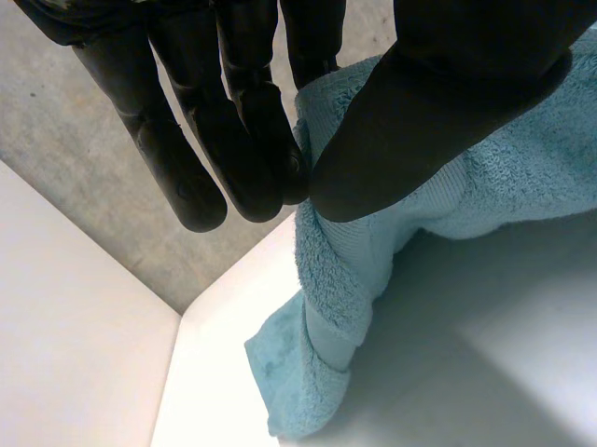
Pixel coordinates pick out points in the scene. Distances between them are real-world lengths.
Pixel (9, 127) lies at a distance from pixel (32, 229) of about 207 mm.
The estimated depth of pixel (417, 385) from the camera is 238 mm.
Of pixel (437, 386) and pixel (32, 229), the one sitting further away is pixel (32, 229).
The distance between the camera and pixel (49, 127) comes out to 646 mm.
The real-world distance between pixel (500, 419) and pixel (73, 386) is approximately 449 mm.
